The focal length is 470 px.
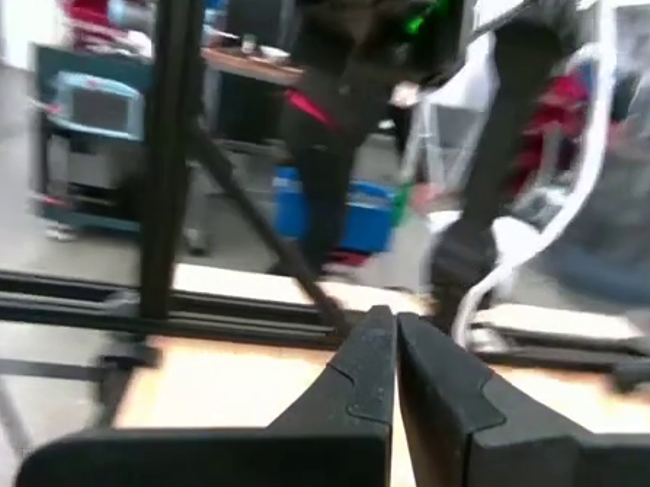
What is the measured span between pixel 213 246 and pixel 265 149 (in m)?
1.046

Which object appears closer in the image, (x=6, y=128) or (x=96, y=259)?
(x=96, y=259)

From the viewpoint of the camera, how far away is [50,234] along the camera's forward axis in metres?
2.251

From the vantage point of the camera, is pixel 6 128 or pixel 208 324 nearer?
pixel 208 324

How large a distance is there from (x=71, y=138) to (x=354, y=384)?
96.05 inches

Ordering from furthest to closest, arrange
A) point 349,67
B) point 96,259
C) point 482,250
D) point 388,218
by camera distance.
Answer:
1. point 96,259
2. point 388,218
3. point 482,250
4. point 349,67

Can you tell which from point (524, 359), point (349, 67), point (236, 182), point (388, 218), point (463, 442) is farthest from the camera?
point (388, 218)

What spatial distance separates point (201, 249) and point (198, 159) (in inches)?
78.74

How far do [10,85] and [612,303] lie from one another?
213.94 inches

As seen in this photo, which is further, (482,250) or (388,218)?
(388,218)

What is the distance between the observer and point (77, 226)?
91.51 inches

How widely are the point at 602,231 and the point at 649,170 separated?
0.369 m

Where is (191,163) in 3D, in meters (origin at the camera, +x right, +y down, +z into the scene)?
(-0.133, -0.080, 0.478)

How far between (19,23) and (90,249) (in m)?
3.520

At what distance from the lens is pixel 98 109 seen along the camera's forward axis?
2005 mm

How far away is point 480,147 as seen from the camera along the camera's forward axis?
0.508 meters

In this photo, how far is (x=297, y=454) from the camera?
0.114ft

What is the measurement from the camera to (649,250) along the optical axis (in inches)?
85.57

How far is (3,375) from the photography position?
1.421m

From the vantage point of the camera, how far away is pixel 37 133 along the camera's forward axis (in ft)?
6.876

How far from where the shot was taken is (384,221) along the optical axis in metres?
1.961

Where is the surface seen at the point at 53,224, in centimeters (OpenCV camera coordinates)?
(-129.3, -9.0, 230.6)

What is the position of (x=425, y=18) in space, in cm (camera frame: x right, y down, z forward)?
(5.6, -12.5, 25.9)
